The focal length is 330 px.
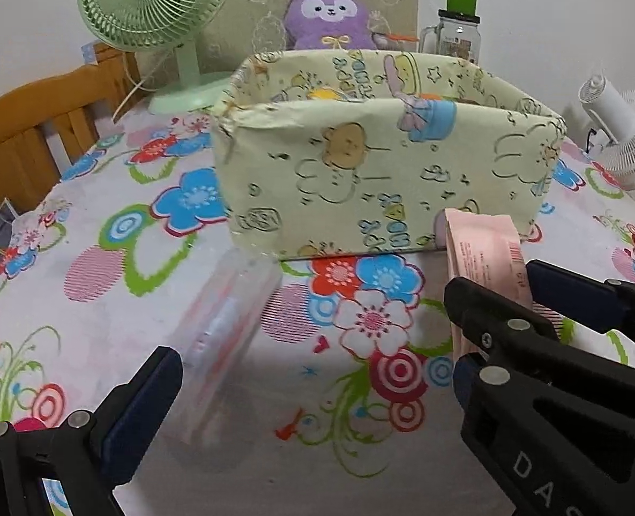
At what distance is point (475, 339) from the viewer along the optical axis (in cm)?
9.7

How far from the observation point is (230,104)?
0.430 feet

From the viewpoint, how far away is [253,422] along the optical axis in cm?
13.4

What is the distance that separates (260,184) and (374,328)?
0.09 metres

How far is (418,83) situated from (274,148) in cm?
18.8

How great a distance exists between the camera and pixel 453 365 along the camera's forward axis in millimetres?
148

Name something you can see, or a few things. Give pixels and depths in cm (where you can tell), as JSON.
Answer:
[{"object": "glass jar mug", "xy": [457, 31]}, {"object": "white fan", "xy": [634, 139]}, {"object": "purple plush toy", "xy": [328, 15], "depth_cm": 41.5}, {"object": "clear plastic packet", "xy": [226, 337]}]

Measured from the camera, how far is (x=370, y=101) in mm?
130

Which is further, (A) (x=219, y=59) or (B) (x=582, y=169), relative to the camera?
(A) (x=219, y=59)

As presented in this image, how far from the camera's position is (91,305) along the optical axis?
181mm

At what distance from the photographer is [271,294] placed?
0.18 m

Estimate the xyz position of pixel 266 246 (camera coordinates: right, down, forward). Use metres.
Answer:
(-0.029, -0.006, 0.185)

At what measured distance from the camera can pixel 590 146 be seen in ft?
1.76

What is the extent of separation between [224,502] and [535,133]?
23.2cm

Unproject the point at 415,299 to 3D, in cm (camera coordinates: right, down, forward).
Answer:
(5.5, 2.3, 17.9)

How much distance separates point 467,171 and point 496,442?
0.461 ft

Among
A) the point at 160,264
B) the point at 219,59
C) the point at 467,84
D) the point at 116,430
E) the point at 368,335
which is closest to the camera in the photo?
the point at 116,430

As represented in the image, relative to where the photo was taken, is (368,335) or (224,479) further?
(368,335)
